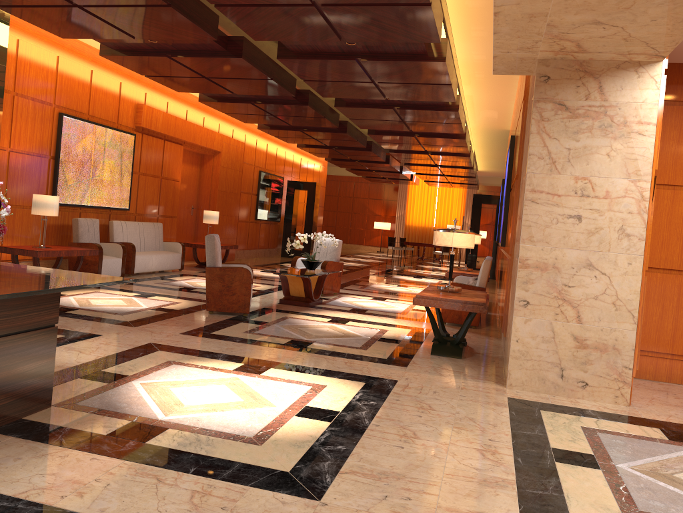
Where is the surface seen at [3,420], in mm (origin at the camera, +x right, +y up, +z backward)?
(-1810, -1004, -3167)

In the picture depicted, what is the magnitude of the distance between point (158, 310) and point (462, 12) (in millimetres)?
5478

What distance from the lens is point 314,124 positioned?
41.0ft

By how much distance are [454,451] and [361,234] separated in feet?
88.8

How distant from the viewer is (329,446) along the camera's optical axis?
3.28 metres

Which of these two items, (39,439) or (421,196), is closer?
(39,439)

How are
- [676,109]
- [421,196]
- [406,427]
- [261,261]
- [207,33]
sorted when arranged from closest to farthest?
[406,427], [676,109], [207,33], [261,261], [421,196]

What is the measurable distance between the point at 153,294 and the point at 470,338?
446 cm

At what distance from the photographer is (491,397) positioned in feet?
15.0

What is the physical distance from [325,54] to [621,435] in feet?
17.8

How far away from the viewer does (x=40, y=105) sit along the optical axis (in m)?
8.88

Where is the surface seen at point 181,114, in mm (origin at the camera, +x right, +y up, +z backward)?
(-3472, 2556, -12793)

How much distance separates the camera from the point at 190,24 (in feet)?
21.4

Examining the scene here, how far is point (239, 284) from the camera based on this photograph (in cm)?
720

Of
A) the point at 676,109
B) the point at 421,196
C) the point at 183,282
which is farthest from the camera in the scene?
the point at 421,196

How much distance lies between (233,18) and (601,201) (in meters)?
4.05

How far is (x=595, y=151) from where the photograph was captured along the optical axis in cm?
476

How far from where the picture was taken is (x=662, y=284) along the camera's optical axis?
564 cm

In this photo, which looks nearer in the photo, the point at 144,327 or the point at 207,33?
the point at 144,327

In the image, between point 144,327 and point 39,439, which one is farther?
point 144,327

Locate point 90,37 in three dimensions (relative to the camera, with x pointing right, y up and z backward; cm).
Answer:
(-314, 244, -739)

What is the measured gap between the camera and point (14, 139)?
846 centimetres

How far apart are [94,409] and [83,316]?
10.3 ft
